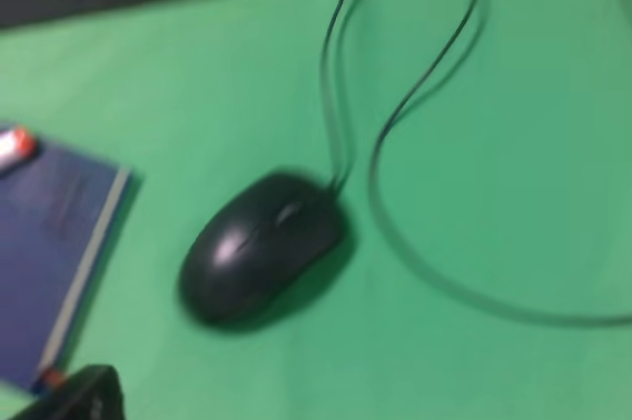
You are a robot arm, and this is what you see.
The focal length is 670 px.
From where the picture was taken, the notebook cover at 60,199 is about 42.6 cm away.
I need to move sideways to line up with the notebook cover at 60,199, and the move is 18.8 cm to the left.
